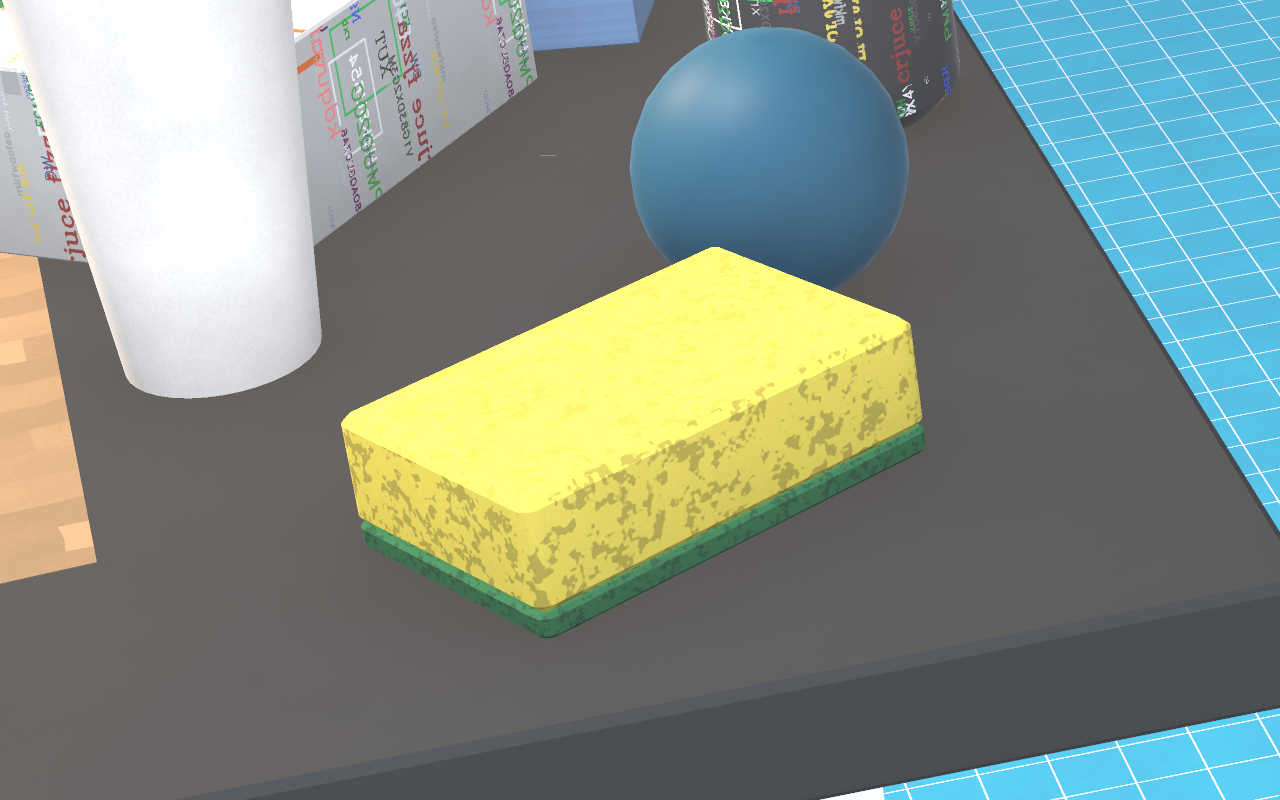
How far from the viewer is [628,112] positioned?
3.705ft

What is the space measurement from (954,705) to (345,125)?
302mm

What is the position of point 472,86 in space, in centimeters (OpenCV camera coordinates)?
(-4.6, -8.5, 113.1)

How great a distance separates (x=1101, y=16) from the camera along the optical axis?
11.278ft

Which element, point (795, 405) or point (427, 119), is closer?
point (795, 405)

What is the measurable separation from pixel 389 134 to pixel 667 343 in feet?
0.669

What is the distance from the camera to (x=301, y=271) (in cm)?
100.5

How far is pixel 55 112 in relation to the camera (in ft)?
3.201

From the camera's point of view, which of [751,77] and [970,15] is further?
[970,15]

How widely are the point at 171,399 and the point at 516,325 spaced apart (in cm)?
8.6

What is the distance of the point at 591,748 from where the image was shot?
0.842 metres

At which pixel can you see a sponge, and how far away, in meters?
(633,438), 0.878 meters

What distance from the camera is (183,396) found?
1.006 m

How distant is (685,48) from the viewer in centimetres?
116.6

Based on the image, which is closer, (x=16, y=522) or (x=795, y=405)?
(x=795, y=405)

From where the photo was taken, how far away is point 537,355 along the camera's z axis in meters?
0.922

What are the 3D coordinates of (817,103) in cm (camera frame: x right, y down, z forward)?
(4.1, -6.9, 96.7)

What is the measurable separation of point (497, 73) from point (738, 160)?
191mm
